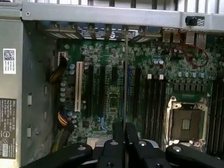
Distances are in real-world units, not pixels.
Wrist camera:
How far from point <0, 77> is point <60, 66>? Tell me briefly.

The straight-line distance between point <60, 66> and point <0, 77> is 3.8 inches.

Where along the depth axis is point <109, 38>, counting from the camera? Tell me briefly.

Point <109, 38> sits 12.4 inches from the camera.

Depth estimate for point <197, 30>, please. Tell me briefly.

The camera is separated from point <197, 30> by 8.1 inches.

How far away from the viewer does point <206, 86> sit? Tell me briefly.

From the lens, point <206, 86> is about 14.4 inches away.

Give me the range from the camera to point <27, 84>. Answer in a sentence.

The distance between the camera and point <27, 84> comes out to 8.6 inches.

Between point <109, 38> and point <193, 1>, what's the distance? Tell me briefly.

The Euclidean distance from point <109, 38> to point <193, 1> measures 7.2 inches.

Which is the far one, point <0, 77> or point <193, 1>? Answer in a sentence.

Comparing point <193, 1> and point <0, 77>, the more distant object is point <193, 1>.

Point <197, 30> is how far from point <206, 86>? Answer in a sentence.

The actual distance between point <206, 86> and point <197, 30> is close to 7.4 inches.

